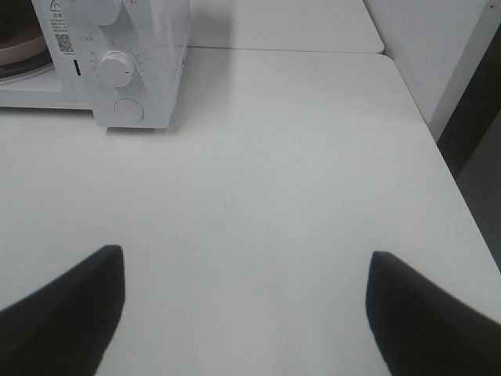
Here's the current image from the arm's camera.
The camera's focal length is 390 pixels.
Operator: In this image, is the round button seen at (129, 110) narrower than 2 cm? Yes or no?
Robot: No
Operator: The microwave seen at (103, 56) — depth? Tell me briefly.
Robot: Along the camera's viewing axis, the microwave seen at (103, 56) is 43.8 cm out.
